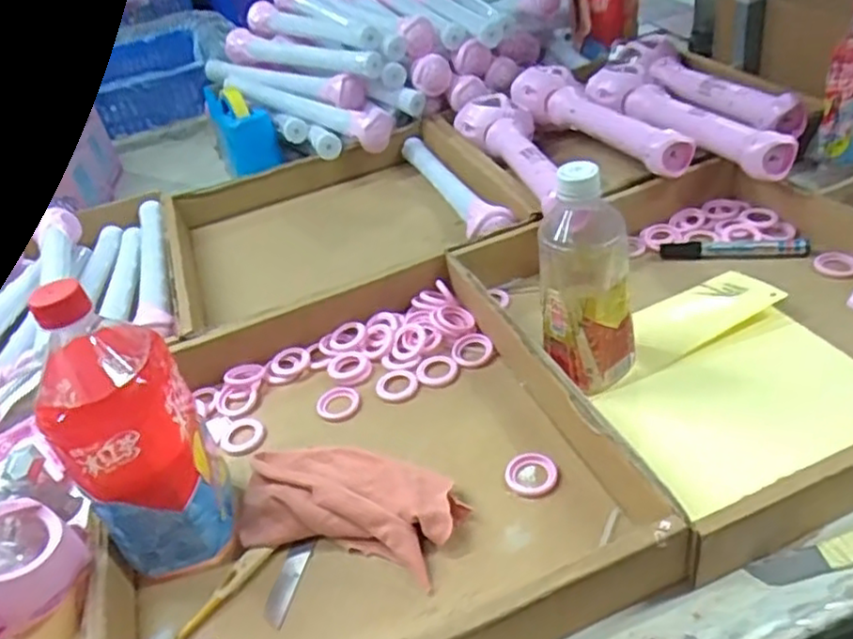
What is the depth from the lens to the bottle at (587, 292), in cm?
53.9
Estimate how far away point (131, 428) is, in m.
0.418
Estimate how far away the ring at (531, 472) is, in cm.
50.8
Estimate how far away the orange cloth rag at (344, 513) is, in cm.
49.8
